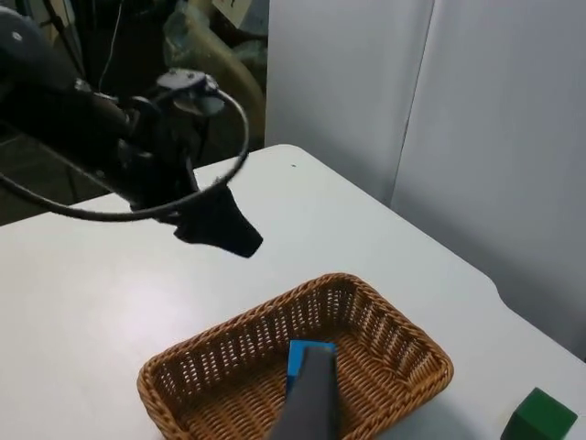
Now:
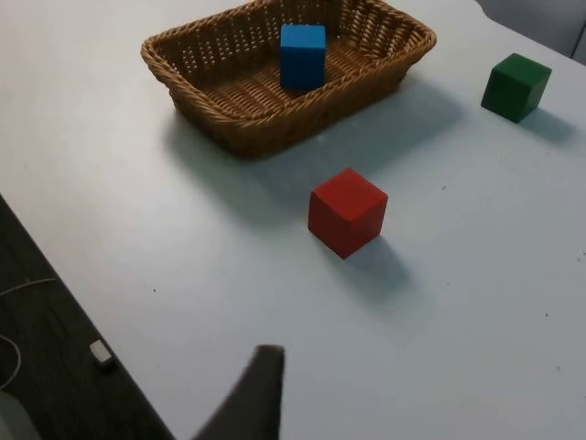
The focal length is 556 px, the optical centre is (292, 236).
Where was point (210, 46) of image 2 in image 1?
[213, 356]
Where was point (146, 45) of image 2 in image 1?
[143, 373]
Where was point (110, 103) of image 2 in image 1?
[99, 417]
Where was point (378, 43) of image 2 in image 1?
[390, 350]
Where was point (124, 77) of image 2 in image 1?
[120, 378]
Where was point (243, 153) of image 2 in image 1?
out of view
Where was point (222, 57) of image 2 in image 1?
[226, 363]
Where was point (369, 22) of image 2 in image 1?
[381, 326]
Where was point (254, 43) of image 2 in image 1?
[260, 344]
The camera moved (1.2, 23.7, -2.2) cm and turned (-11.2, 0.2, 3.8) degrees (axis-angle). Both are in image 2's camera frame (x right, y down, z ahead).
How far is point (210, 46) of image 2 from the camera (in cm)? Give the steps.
Same point in image 1: (213, 356)
Lens distortion: small
Without the rotation = (213, 356) rotated by (11.2, -0.2, -3.8) degrees = (217, 250)
Shift in y = 250 - 46 = 204 px
Pixels from centre = 250 - 236 = 14 px
Depth = (focal length * move down - pixels from centre * move ahead) / shift = (556 * 23.7 - 14 * (-2.2)) / 204 = (13177.2 - (-30.8)) / 204 = 13208 / 204 = 64.7 cm
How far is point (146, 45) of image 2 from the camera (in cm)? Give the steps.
Same point in image 1: (143, 373)
Lens distortion: small
Without the rotation = (143, 373) rotated by (11.2, -0.2, -3.8) degrees = (151, 271)
Shift in y = 271 - 45 = 226 px
Pixels from centre = 271 - 236 = 35 px
Depth = (focal length * move down - pixels from centre * move ahead) / shift = (556 * 23.7 - 35 * (-2.2)) / 226 = (13177.2 - (-77)) / 226 = 13254.2 / 226 = 58.6 cm
